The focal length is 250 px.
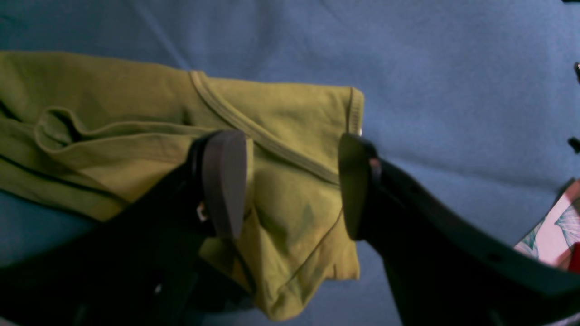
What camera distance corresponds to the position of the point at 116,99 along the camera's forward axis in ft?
0.459

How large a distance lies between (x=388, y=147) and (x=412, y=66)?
0.067 meters

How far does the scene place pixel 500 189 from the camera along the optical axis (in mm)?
182

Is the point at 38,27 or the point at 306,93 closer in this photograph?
the point at 306,93

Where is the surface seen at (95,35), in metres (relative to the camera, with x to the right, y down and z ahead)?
(-0.162, -0.106, 0.204)

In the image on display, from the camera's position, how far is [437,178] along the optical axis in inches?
7.25

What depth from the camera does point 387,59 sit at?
19.4 cm

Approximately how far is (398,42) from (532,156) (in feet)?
0.435

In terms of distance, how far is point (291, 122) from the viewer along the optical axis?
0.139 metres

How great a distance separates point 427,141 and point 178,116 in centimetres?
17.3

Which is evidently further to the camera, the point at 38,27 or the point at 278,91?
the point at 38,27

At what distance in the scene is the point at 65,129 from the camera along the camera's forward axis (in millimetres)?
146

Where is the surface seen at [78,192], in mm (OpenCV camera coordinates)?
(-137, 19, 158)

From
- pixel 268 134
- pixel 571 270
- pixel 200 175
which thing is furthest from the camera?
pixel 571 270

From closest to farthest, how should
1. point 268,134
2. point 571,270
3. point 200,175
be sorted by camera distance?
point 200,175, point 268,134, point 571,270

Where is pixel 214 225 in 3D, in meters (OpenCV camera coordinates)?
(-0.027, 0.022, 0.087)

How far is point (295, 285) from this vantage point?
0.140 metres

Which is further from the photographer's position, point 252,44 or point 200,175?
point 252,44

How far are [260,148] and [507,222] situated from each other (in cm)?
18.8

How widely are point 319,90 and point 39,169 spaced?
180 mm

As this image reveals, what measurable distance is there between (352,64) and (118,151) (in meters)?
0.171

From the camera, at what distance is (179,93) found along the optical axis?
13.4cm

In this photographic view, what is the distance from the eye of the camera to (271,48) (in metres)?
0.199
